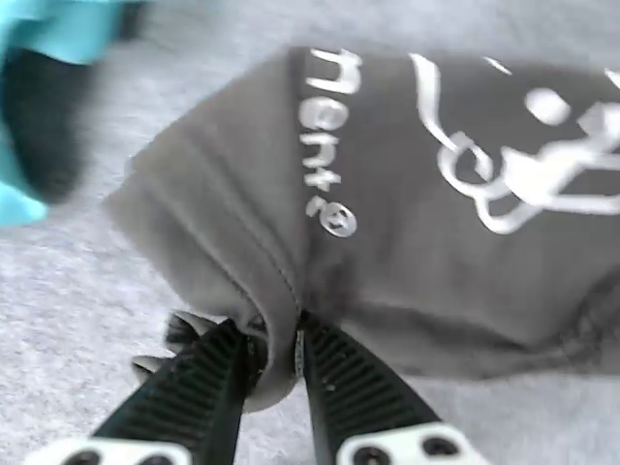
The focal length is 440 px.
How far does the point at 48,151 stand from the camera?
0.164m

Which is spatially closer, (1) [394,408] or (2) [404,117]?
(1) [394,408]

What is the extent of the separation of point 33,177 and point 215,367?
12.1 centimetres

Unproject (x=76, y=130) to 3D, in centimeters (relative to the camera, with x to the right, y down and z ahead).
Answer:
(-8.1, -3.6, 16.0)

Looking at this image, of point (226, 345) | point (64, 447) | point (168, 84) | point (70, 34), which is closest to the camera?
point (64, 447)

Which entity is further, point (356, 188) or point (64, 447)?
point (356, 188)

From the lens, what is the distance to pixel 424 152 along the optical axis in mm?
135

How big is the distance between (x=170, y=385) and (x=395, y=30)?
0.124 meters

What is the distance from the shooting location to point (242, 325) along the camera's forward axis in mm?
115

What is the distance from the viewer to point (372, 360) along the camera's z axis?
9.6 cm

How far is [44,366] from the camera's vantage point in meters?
0.188

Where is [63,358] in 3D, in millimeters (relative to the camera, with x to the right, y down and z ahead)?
(-99, 55, 186)

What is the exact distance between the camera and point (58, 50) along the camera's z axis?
132 mm

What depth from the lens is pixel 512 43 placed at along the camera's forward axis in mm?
144

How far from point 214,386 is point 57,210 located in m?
0.119

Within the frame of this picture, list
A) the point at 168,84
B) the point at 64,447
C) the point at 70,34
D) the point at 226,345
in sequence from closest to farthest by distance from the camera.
1. the point at 64,447
2. the point at 226,345
3. the point at 70,34
4. the point at 168,84

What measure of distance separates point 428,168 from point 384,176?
1.4 cm

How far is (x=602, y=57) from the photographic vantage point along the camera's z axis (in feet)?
0.480

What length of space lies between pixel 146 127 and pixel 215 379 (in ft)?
0.333

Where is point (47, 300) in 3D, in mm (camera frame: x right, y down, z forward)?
(-104, 30, 183)

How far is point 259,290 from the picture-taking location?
0.394 feet
